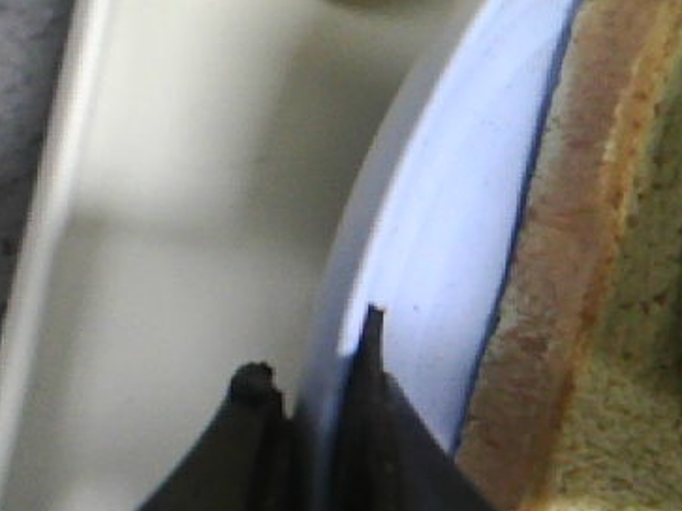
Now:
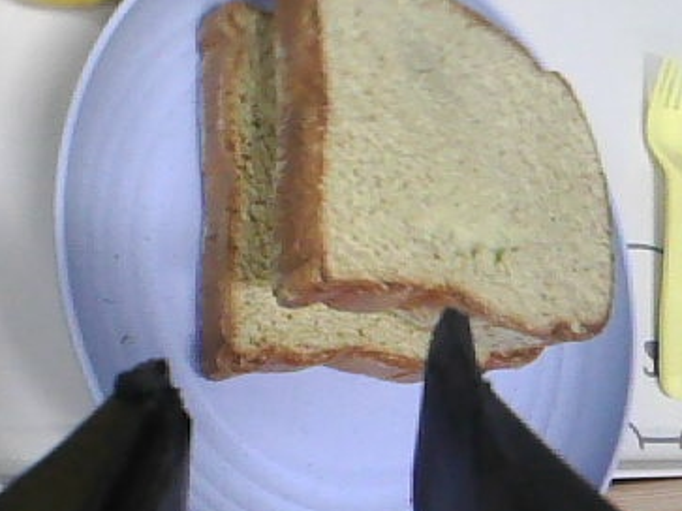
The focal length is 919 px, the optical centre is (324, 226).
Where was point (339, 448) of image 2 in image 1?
out of view
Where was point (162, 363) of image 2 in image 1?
on the gripper
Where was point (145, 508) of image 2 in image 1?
on the gripper
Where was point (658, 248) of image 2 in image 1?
out of view
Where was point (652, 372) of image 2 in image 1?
out of view
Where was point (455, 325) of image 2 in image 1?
on the gripper
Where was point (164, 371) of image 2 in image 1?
on the gripper
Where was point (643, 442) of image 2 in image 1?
out of view
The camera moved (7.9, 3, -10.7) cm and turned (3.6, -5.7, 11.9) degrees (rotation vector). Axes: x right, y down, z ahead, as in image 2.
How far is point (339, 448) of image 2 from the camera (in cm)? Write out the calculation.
Same point in image 1: out of view, so can't triangulate
Estimated depth ≈ 30.4 cm
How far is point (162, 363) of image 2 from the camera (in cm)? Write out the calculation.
Same point in image 1: it moves with the camera, so can't triangulate
Estimated depth ≈ 11.3 cm
